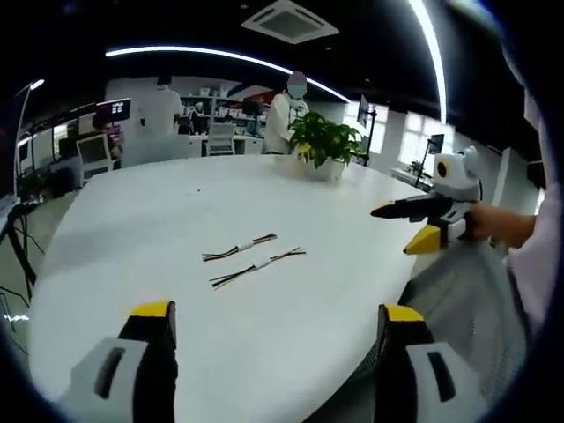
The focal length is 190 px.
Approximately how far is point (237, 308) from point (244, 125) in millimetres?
5378

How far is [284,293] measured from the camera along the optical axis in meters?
0.25

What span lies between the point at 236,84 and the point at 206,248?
232.65 inches

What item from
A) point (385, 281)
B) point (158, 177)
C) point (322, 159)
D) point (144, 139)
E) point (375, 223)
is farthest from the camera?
point (144, 139)

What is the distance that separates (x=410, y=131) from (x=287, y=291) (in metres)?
6.09

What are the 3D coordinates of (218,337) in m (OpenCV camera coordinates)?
(-0.071, 0.139, 0.172)

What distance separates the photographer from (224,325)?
18.9cm

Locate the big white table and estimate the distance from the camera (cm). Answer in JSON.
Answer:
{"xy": [264, 335], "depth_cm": 18.7}

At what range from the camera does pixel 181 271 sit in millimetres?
252

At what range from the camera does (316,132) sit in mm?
763

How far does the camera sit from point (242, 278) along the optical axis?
0.875ft

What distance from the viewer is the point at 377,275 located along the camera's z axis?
0.31m

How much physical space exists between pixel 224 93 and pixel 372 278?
5.78m

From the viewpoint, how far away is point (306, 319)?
0.707ft

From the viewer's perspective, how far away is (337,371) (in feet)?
0.48

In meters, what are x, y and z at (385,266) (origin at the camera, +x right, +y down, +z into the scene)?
(0.222, 0.103, 0.336)

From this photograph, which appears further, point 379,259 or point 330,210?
point 330,210

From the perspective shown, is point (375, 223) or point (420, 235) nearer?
point (420, 235)
